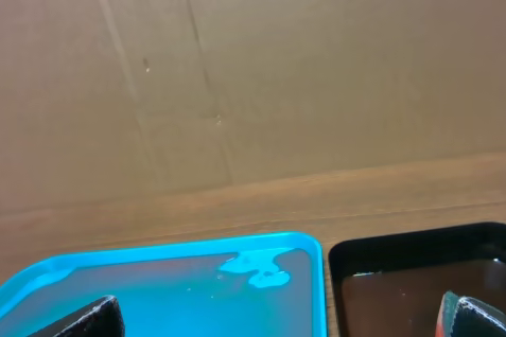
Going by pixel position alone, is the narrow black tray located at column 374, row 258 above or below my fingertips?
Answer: above
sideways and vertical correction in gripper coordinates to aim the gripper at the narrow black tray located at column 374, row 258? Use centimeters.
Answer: right: 9.3, down: 14.5
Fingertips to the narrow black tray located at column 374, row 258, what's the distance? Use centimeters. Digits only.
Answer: 28.6
